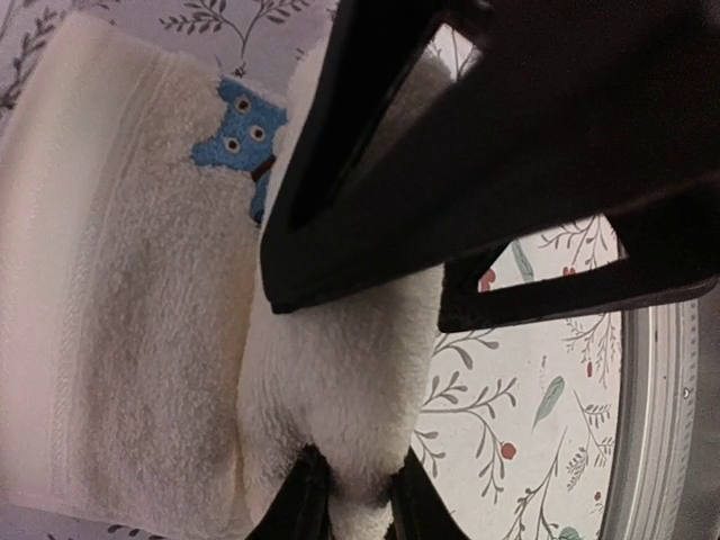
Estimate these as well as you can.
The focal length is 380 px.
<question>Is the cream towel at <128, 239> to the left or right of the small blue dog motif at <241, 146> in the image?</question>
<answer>left</answer>
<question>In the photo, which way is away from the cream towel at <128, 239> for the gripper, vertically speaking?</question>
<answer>down</answer>
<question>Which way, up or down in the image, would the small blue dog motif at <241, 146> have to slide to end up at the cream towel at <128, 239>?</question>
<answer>down</answer>
